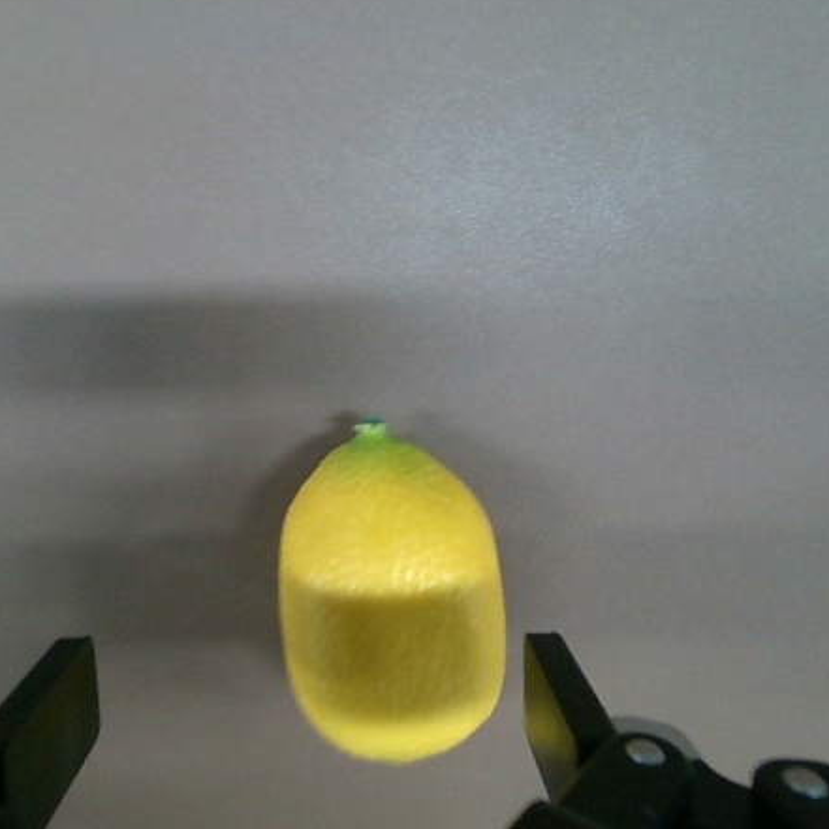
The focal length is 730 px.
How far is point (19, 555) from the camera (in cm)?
23.1
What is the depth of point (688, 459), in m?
0.226
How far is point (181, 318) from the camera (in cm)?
21.9
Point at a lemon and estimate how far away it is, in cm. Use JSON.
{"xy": [390, 576], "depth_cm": 17.3}
